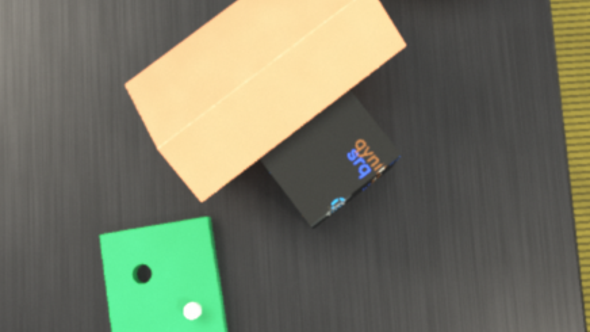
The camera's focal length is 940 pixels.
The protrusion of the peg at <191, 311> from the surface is 9 mm.
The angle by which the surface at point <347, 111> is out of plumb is 90°.
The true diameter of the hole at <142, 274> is 10 mm.
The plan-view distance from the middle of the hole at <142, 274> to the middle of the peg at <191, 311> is 33 mm.
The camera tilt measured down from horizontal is 84°.
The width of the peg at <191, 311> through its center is 8 mm.
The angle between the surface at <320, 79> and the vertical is 55°.
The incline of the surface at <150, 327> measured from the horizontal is 0°.
